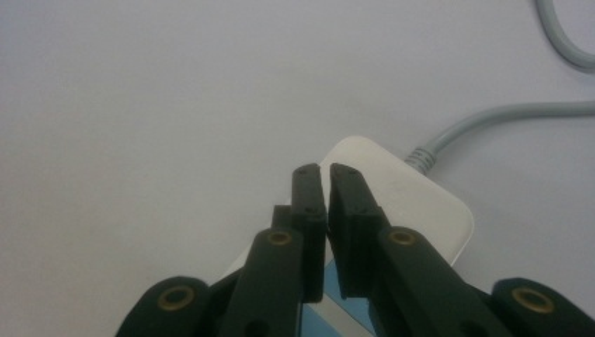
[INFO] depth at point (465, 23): 20.4 cm
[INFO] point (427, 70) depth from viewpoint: 19.4 cm
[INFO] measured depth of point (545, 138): 17.1 cm
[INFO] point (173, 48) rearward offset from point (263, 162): 3.7 cm
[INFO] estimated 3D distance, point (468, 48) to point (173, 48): 20.1 cm
